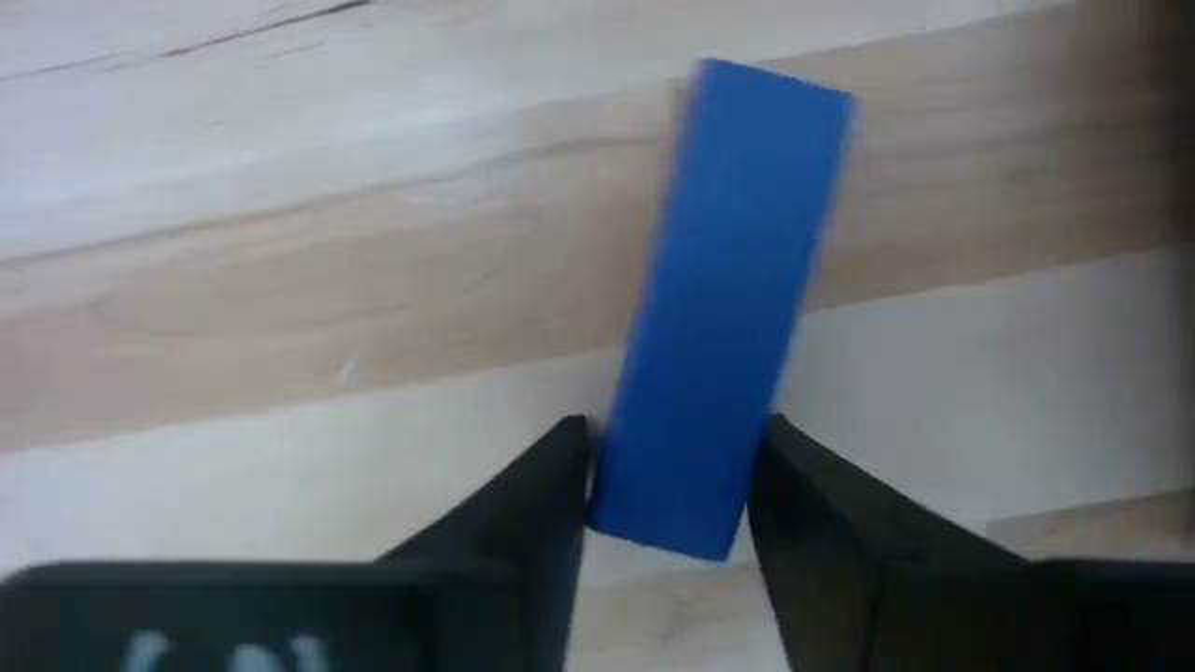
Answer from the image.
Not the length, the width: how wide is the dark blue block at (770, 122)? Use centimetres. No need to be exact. 2cm
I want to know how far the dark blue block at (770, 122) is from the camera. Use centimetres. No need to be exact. 8cm
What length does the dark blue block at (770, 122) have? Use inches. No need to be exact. 3in
